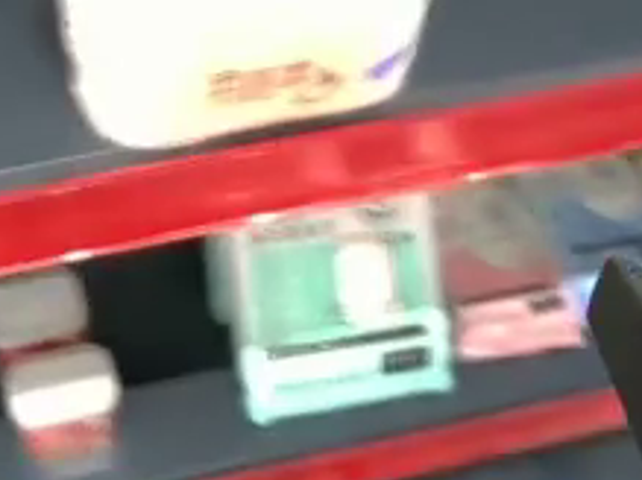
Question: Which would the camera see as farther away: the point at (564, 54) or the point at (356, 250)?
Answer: the point at (356, 250)

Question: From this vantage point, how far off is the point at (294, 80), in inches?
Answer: 16.8 inches

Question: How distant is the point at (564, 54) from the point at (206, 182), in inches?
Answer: 7.0 inches

